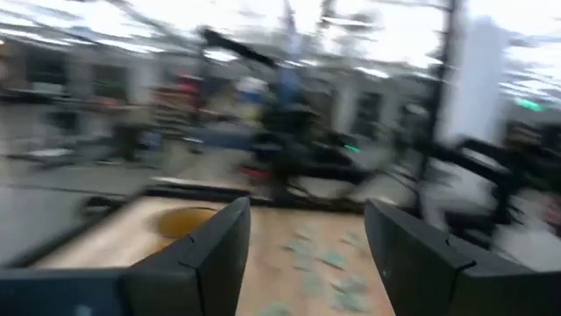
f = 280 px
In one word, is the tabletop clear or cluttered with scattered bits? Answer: Cluttered
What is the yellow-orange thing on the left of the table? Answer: It is a rounded yellow-orange object that looks like a bowl or other open container.
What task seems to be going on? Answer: Possibly picking up small scattered items
Estimate depth: the spot seen at [183, 222]. (in m) Answer in JSON. Answer: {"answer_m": 0.42}
